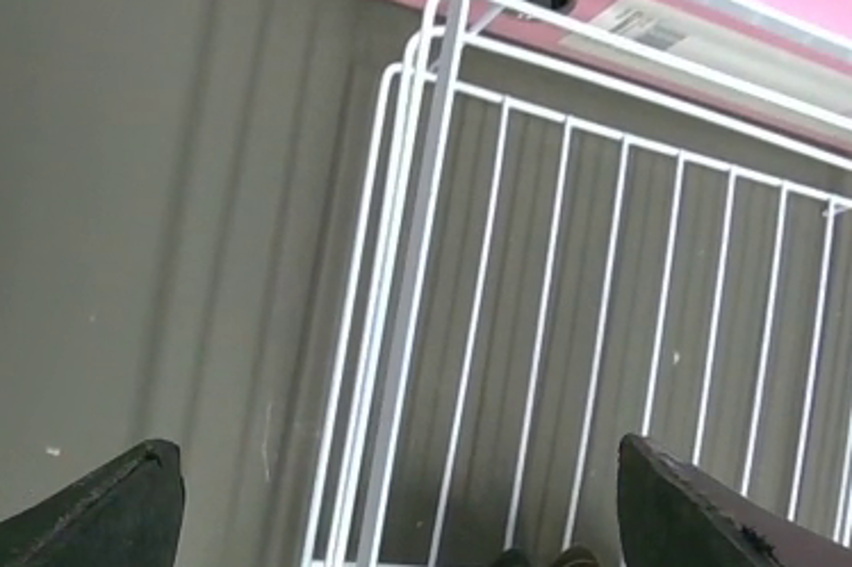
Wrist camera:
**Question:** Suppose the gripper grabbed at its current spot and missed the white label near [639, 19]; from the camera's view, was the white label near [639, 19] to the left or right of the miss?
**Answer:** right

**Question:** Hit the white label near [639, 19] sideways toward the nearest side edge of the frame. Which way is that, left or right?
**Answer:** right

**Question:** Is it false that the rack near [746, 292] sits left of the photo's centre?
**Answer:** yes

